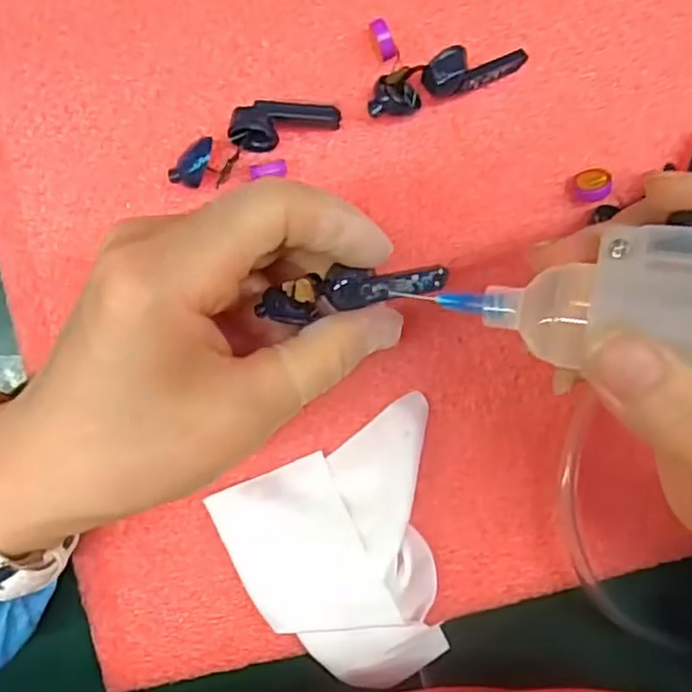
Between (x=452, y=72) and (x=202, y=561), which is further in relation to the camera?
(x=202, y=561)

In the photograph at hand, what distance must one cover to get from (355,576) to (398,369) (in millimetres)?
69

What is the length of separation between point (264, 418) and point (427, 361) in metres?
0.074

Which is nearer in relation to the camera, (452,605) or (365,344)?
(365,344)

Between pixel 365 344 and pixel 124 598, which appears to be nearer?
pixel 365 344

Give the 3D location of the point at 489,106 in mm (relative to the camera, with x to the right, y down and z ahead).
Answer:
(48, -80, 224)

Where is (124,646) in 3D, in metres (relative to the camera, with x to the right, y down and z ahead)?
(-0.077, 0.104, 0.232)

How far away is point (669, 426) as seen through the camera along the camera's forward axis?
13.9cm

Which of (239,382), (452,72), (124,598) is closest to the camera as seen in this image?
(239,382)

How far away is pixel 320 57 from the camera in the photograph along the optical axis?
0.219 meters

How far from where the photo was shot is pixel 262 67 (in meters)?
0.219

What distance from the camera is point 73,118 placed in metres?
0.218

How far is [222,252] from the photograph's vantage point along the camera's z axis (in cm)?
16.0

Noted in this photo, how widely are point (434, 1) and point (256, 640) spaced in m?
0.224

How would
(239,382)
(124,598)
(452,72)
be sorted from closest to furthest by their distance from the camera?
1. (239,382)
2. (452,72)
3. (124,598)

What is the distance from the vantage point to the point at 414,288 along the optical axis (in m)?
0.194

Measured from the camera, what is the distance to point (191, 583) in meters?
0.232

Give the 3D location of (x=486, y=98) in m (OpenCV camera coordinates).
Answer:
(0.047, -0.082, 0.224)

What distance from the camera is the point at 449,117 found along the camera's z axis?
0.734ft

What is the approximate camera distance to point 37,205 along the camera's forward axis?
0.721ft

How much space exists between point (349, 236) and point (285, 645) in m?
0.146

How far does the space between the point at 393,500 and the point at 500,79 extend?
143 mm

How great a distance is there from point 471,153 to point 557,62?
0.134ft
